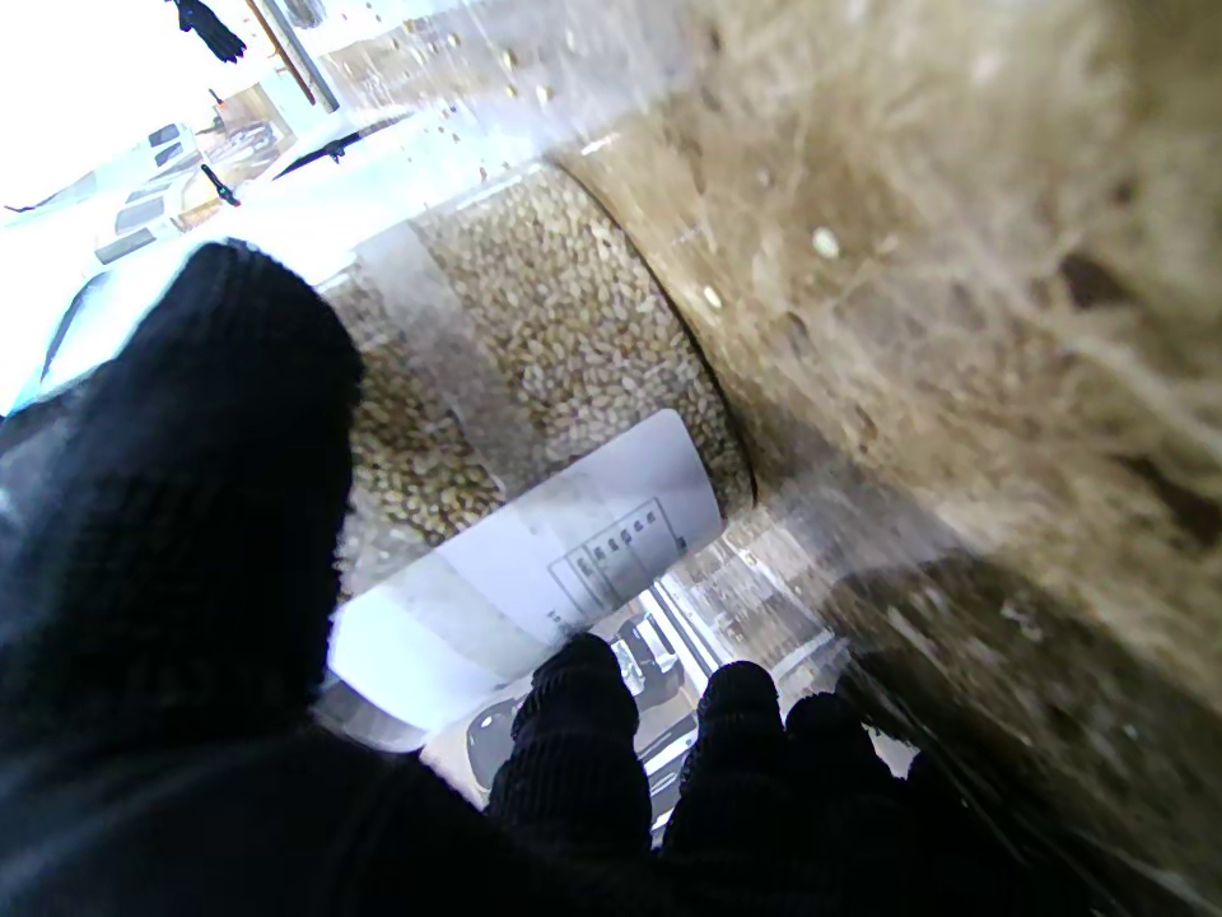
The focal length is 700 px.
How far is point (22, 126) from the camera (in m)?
2.956
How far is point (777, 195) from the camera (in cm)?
6.4
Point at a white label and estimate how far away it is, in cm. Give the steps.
Position in the image: (463, 622)
Edge pixels: (356, 689), (705, 473)
Apparent span = √((705 − 356)² + (689 − 473)²) = 410 px
Actual span ≈ 5.9 cm
Depth = focal length × actual span / apparent span = 700 × 5.9 / 410 = 10.1 cm
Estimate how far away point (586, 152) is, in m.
0.101
